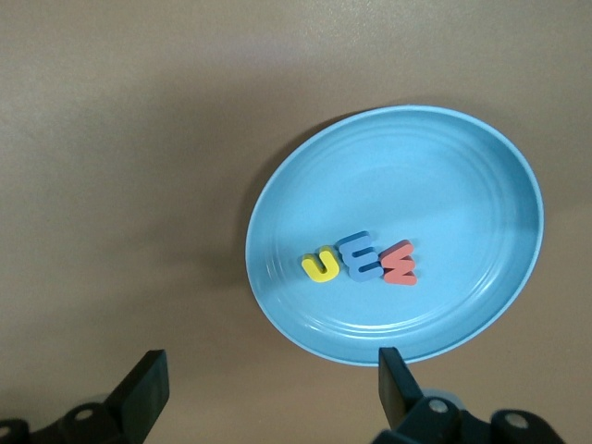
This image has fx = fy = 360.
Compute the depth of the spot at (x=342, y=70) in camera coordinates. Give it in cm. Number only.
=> 21.3
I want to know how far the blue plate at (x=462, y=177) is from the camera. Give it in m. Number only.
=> 0.236
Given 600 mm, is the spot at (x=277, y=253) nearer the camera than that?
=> Yes
